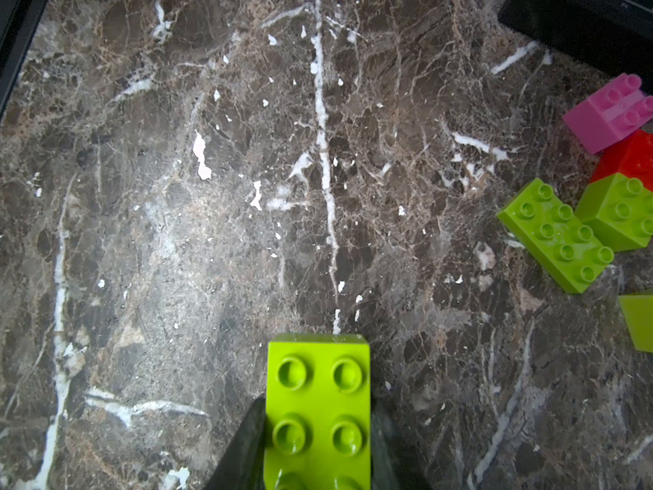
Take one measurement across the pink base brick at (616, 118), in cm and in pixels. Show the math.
True size ≈ 3.1 cm
Opposite edges: (597, 91), (629, 135)
Size in pixels = √((629 - 597)² + (135 - 91)²) = 54 px
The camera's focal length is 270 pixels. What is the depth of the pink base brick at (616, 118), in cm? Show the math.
Distance = focal length × true size / size in pixels = 270 × 3.1 / 54 = 15.5 cm
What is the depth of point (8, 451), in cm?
15.6
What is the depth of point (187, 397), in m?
0.161
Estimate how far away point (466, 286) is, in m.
0.172
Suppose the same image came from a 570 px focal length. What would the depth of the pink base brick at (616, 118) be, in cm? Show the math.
Distance = focal length × true size / size in pixels = 570 × 3.1 / 54 = 32.7 cm
